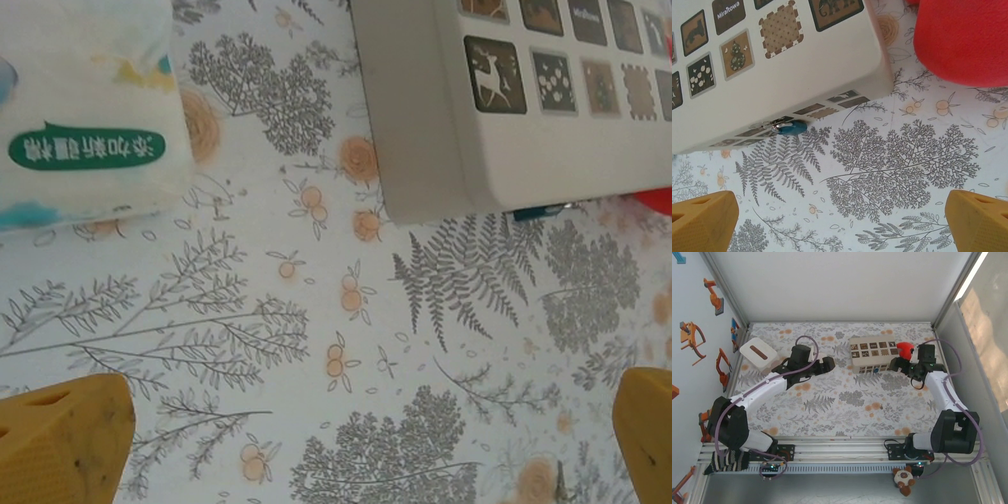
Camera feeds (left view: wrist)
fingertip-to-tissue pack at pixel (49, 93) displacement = 101 millimetres left, then 37 millimetres up, then 86 millimetres forward
